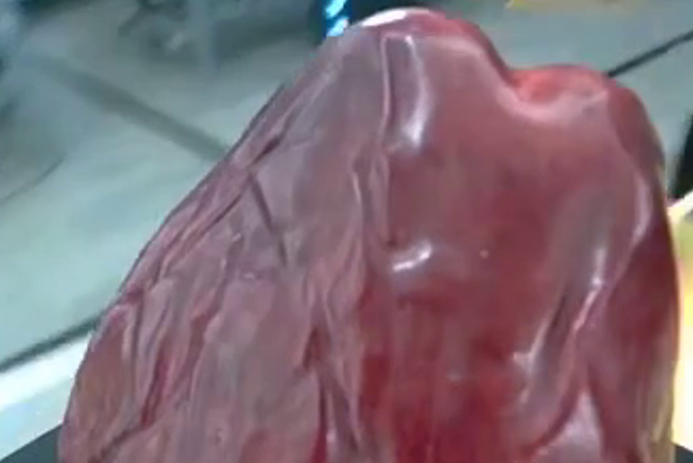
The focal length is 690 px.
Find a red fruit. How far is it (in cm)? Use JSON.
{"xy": [382, 363], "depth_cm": 6.4}
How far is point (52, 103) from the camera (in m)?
3.28
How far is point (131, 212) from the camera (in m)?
2.35
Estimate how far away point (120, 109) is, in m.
3.12
